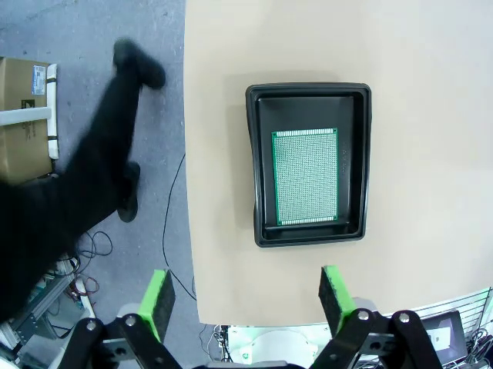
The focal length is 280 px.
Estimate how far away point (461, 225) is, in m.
0.356
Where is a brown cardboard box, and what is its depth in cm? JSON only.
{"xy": [25, 157], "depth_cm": 99.8}
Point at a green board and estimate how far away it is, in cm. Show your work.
Position in the image: (305, 154)
Edges: (274, 178), (338, 175)
Size in the image = √((338 - 274)² + (178 - 175)²) = 64 px
Physical size ≈ 8.0 cm
Depth = focal length × physical size / size in the image = 280 × 8.0 / 64 = 35.0 cm
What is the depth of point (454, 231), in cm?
35.9
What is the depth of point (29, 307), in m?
0.904
